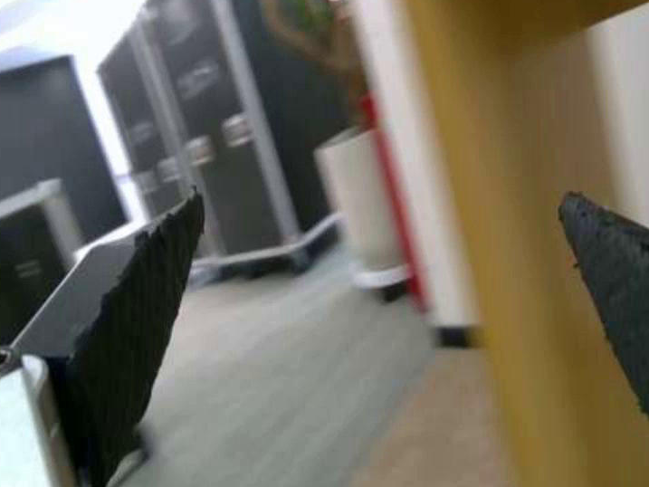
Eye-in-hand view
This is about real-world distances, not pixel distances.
the spot at pixel (x=460, y=329) to the spot at pixel (x=454, y=402) straight line - 17.7 cm
range to the spot at pixel (x=443, y=354) - 117.6 cm
real distance the spot at pixel (x=443, y=354) to the spot at pixel (x=430, y=185) - 35.9 cm
estimated depth of the spot at pixel (x=512, y=134) - 35.6 cm
closer to viewer the spot at pixel (x=615, y=42) vs the spot at pixel (x=454, y=402) - The spot at pixel (x=615, y=42)
